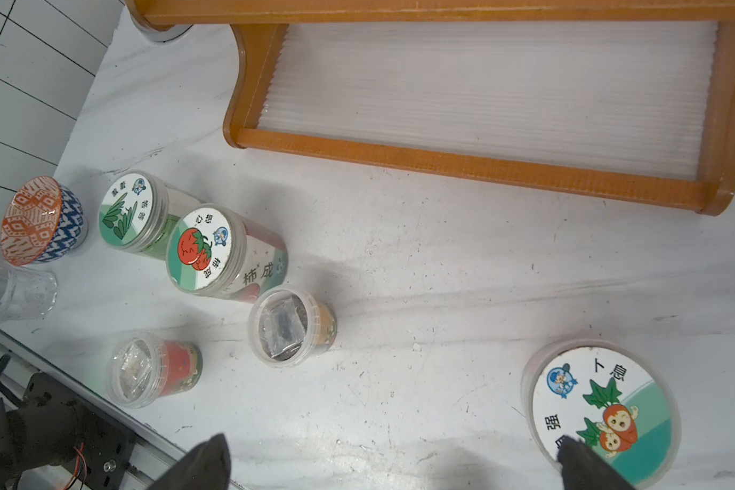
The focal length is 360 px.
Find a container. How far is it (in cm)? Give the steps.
Position in the image: (226, 260)
Opposite edges: (219, 297), (236, 214)
Size in the image = sqrt((236 - 219)^2 + (297 - 214)^2) = 85 px
Actual size ≈ 7.6 cm
Distance = focal length * actual size / size in the image = 360 * 7.6 / 85 = 32.2 cm
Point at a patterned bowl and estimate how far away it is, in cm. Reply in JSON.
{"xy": [45, 222], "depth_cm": 47.4}
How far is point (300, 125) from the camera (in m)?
0.437
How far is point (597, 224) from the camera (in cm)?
31.7
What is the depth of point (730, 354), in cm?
27.1
